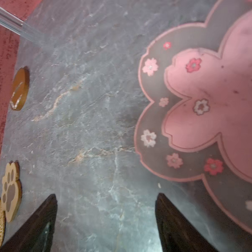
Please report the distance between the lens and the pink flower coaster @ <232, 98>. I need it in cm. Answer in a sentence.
The z-distance from the camera to the pink flower coaster @ <232, 98> is 10.5cm.
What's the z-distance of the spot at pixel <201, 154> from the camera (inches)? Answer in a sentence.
The range from the camera to the spot at pixel <201, 154> is 4.3in.
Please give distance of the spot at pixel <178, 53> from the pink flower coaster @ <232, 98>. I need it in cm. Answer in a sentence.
Measured point to point, the spot at pixel <178, 53> and the pink flower coaster @ <232, 98> are 5.2cm apart.
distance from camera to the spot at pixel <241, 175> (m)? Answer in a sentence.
From where the picture was taken, the spot at pixel <241, 175> is about 0.097m away.
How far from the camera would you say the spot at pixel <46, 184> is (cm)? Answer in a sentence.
In this image, the depth of the spot at pixel <46, 184> is roughly 22.3cm.
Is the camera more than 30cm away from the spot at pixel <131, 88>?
no
